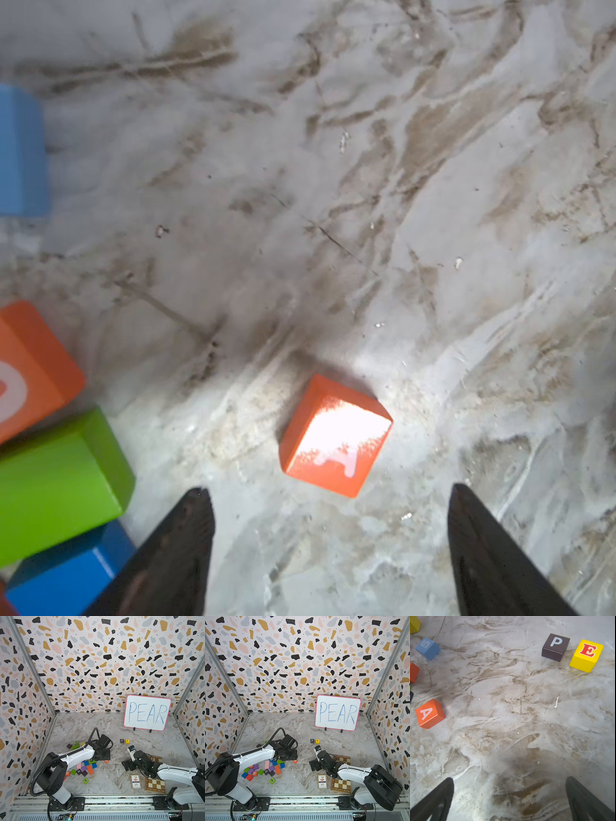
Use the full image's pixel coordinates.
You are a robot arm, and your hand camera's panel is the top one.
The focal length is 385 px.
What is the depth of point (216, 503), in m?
0.139
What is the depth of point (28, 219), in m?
0.110
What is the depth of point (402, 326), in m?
0.143
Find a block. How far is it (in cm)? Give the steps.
Location: (335, 436)
Endpoints: (291, 418), (376, 458)
Apparent span = √((376 − 291)² + (458 − 418)²) = 94 px
Physical span ≈ 3.2 cm
Distance = focal length × physical span ÷ apparent span = 385 × 3.2 ÷ 94 = 13.1 cm
